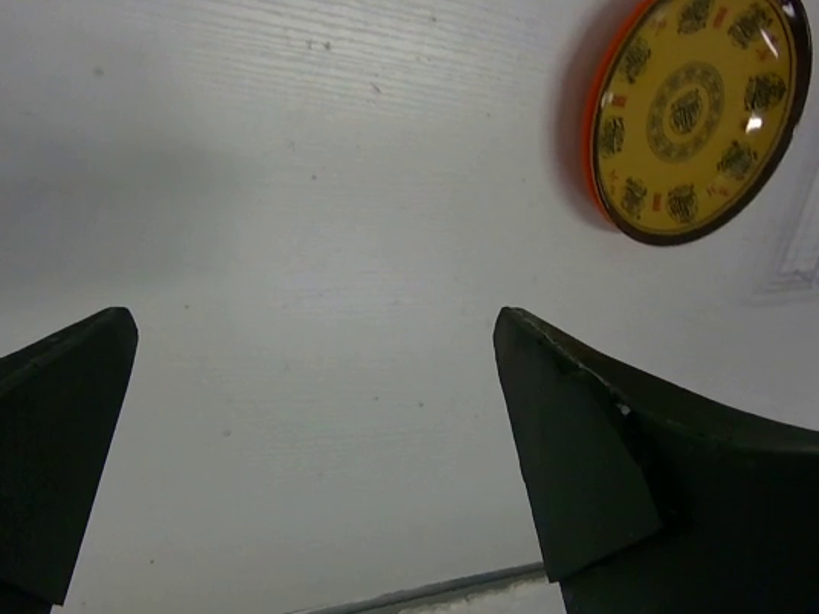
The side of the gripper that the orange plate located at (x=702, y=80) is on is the right.
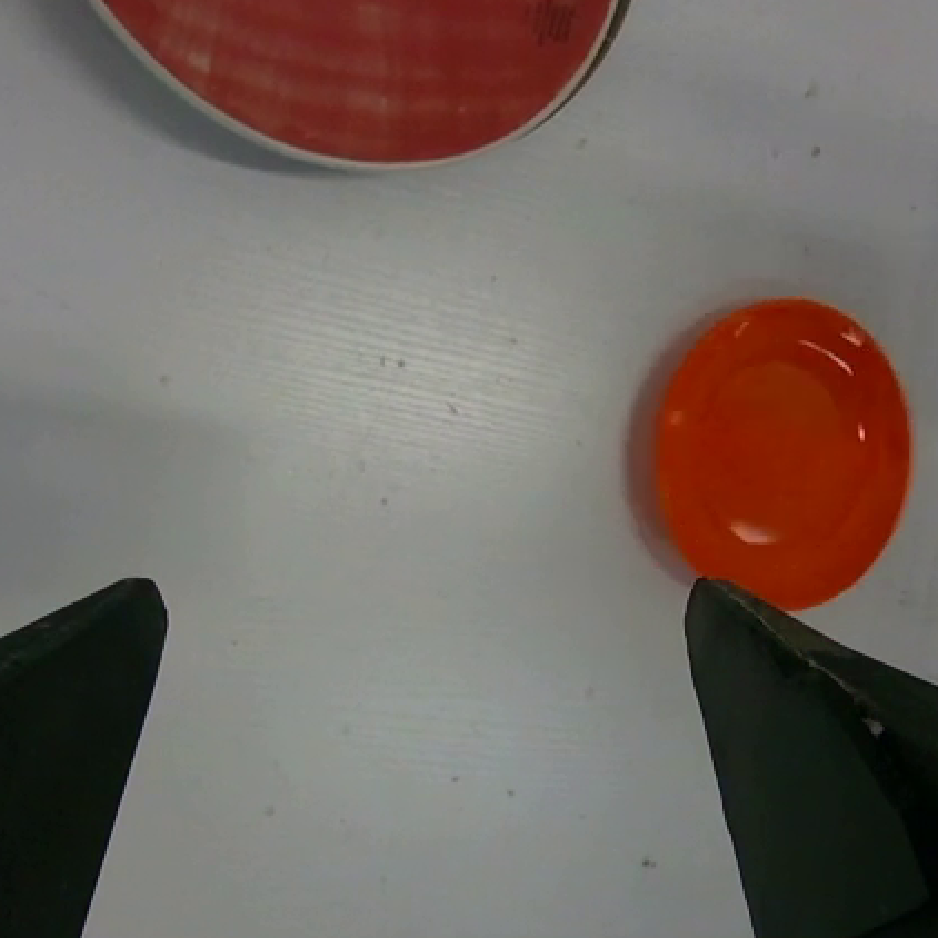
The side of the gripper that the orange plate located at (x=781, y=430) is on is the right.
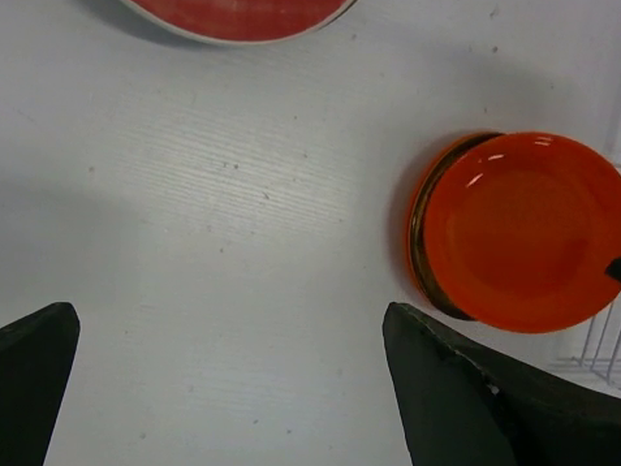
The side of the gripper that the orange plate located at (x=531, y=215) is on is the right.
